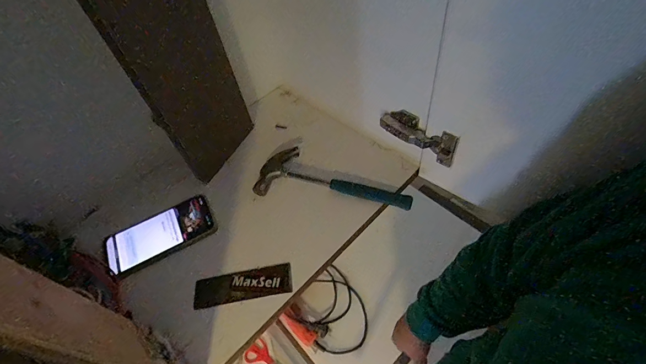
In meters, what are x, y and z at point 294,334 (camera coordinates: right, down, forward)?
(-0.080, 0.428, 0.944)

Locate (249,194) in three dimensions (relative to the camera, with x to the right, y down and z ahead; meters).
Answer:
(-0.121, 0.021, 0.558)

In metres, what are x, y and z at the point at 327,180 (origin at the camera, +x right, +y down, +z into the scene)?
(0.008, -0.002, 0.540)

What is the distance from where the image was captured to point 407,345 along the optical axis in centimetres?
61.4

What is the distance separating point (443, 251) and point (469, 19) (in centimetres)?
75.2

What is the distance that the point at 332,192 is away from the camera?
53.2cm

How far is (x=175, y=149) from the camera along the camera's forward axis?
0.544 meters

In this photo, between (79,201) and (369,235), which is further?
(369,235)

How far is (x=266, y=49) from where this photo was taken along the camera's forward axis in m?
0.683

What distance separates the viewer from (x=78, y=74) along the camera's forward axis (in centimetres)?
46.7

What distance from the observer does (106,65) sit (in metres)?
0.477

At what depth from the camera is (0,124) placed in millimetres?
431

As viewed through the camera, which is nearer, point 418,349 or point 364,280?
point 418,349

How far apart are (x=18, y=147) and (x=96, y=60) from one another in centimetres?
15.3

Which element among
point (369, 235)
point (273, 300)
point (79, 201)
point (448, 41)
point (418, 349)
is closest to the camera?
point (448, 41)

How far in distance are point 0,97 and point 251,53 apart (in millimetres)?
423

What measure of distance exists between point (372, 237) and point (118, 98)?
733 mm

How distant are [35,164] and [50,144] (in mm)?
32

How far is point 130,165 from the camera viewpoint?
52.4 cm

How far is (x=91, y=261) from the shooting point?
46.8 cm

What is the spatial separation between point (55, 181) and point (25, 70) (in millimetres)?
149

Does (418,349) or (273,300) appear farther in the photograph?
(418,349)

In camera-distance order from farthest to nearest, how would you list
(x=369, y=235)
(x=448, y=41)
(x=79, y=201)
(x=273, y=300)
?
(x=369, y=235)
(x=79, y=201)
(x=273, y=300)
(x=448, y=41)
